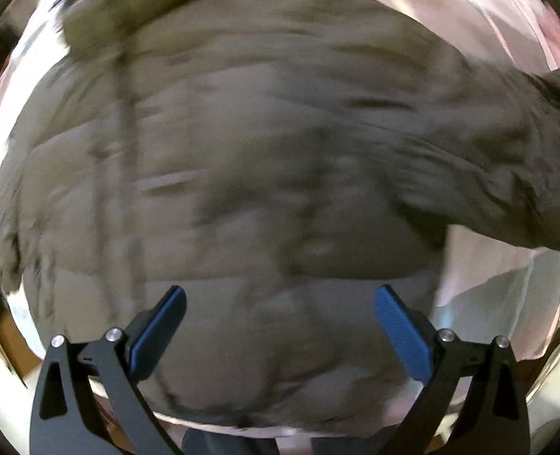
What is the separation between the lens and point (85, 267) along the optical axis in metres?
0.243

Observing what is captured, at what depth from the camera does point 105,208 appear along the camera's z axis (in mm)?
228

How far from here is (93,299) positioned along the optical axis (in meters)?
0.249

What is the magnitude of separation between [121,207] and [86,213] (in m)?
0.071

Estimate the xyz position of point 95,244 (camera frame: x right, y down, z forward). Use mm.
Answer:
(-246, 23, 236)

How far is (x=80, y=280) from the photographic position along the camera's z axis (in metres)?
0.246

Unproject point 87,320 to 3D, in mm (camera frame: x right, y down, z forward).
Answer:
(-306, 150, 250)

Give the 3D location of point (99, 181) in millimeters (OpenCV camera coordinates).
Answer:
(-227, -58, 222)

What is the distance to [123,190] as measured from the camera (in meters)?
0.224

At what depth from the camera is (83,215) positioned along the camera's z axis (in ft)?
0.753

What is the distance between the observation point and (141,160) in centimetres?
21.8

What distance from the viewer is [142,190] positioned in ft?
0.735

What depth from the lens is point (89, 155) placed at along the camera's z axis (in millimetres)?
217
